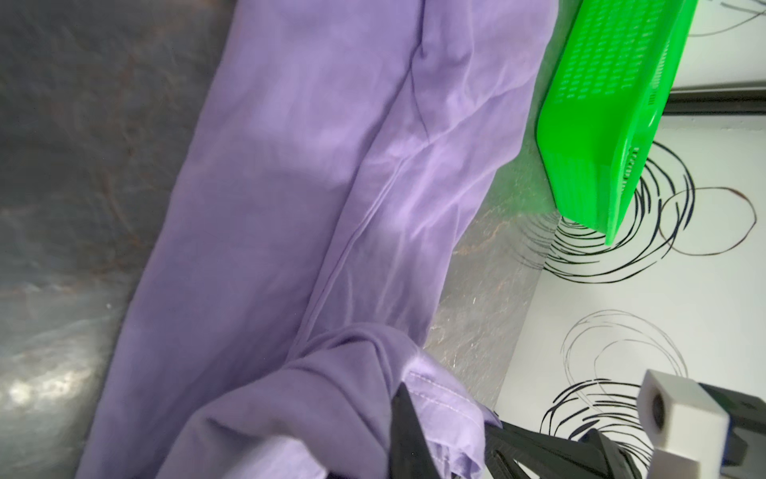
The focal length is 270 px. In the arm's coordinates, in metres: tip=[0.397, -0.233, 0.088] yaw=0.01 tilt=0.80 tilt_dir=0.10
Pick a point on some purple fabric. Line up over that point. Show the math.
Purple fabric: pixel (363, 118)
Going straight down, the gripper lands at: (306, 326)
Offset right in the image ≈ 0.047 m
Offset up in the image ≈ 0.085 m
Image right, in the arm's axes = (cos(yaw), sin(yaw)) = (cos(0.01), sin(0.01)) = (1.000, 0.010)
Image up, in the arm's axes = (-sin(yaw), cos(yaw)) = (-0.010, 1.000)
Move = offset right * image right + offset up * image up = 0.047 * (1.000, 0.010) + 0.085 * (-0.010, 1.000) = (0.046, 0.085) m
Target = tip + move = (0.397, -0.233) + (0.046, 0.085) = (0.443, -0.148) m
Distance to move = sqrt(0.046^2 + 0.085^2) = 0.097 m
Already lined up (within 0.02 m)? 0.097 >= 0.02, so no
